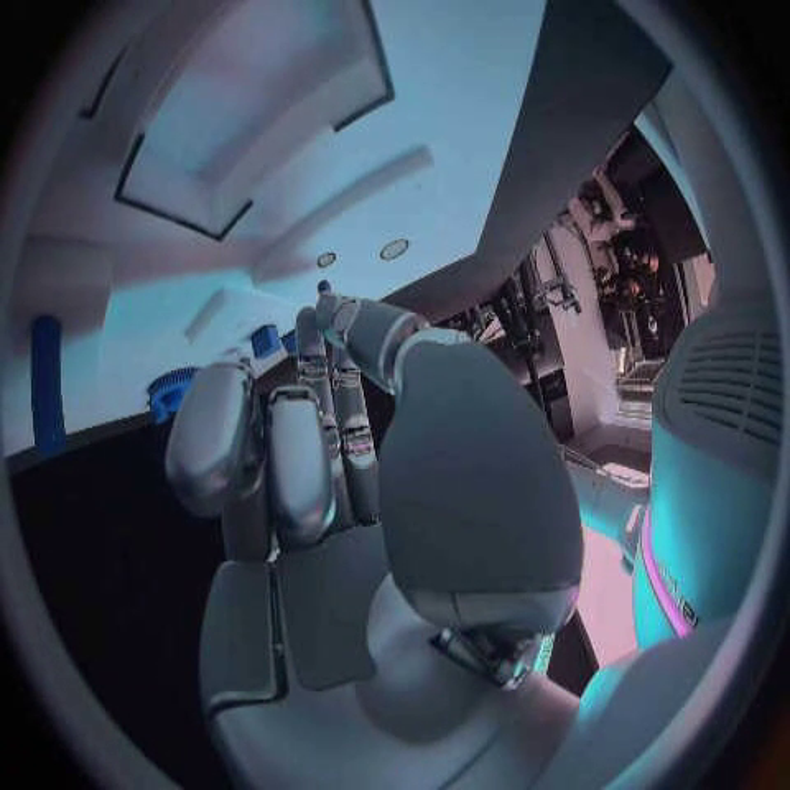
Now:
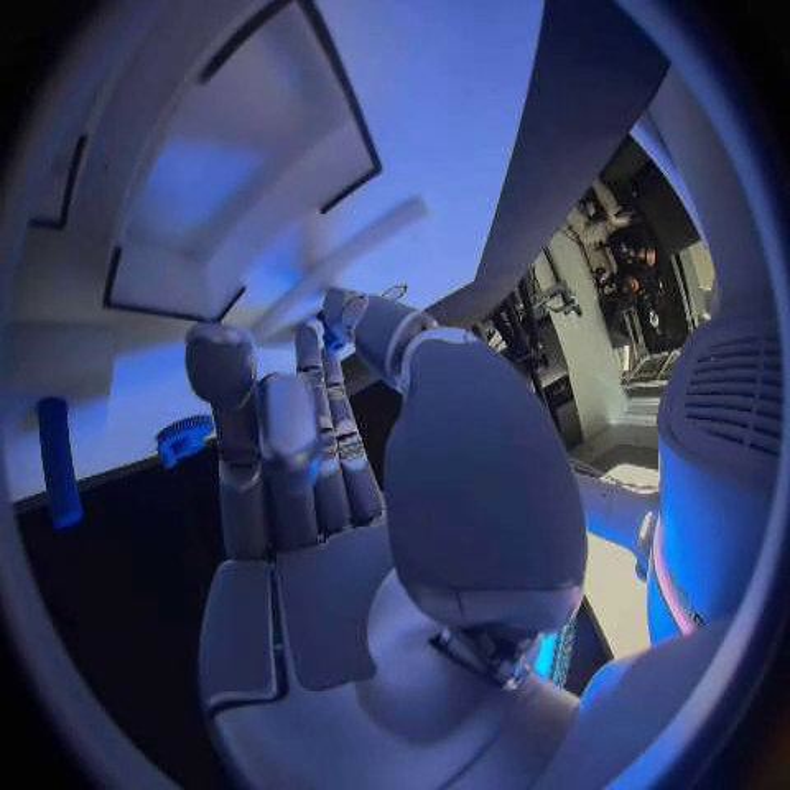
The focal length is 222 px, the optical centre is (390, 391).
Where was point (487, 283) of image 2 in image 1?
[488, 260]
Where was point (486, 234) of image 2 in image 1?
[489, 201]
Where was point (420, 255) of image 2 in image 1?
[424, 211]
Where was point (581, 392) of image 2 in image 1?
[575, 388]
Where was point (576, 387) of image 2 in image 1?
[571, 383]
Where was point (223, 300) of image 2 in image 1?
[229, 212]
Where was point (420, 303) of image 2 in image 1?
[421, 269]
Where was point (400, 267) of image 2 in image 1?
[404, 220]
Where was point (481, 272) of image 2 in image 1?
[482, 244]
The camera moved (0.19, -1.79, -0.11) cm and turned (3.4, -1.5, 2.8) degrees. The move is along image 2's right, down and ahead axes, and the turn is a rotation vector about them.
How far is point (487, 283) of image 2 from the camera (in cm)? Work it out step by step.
In image 1: (488, 260)
Lens distortion: too large to triangulate
Estimated depth ~ 27.9 cm
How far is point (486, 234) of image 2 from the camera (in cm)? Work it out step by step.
In image 1: (489, 201)
Lens distortion: too large to triangulate
Estimated depth ~ 14.5 cm
